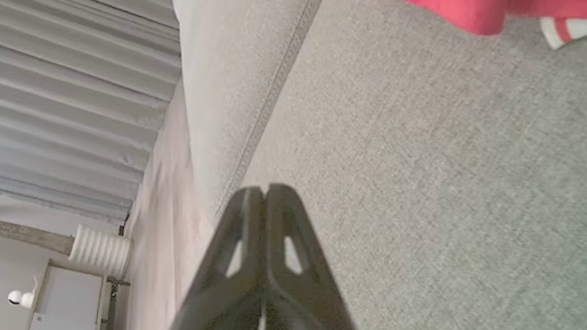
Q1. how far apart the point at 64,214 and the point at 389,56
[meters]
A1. 4.24 m

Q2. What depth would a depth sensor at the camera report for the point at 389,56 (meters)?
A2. 0.26 m

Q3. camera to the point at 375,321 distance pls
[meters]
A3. 0.21 m

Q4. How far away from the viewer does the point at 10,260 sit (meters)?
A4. 3.47 m

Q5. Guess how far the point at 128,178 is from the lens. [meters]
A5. 4.16 m

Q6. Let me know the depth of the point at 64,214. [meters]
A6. 4.09 m

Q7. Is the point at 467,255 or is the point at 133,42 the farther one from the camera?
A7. the point at 133,42

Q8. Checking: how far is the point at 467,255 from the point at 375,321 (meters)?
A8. 0.05 m

